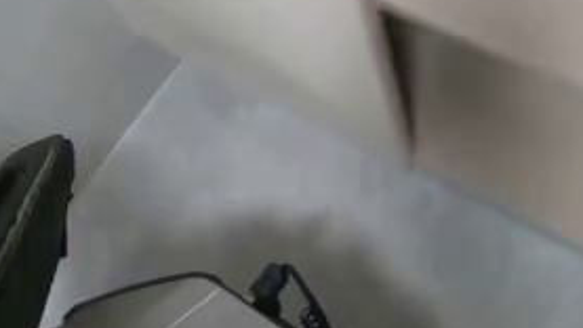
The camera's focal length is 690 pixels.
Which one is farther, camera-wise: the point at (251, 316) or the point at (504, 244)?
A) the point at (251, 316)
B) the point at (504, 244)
B
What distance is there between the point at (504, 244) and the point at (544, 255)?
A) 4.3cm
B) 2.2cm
A
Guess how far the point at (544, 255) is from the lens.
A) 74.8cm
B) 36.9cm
A
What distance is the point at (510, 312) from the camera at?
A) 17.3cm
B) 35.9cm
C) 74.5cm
C
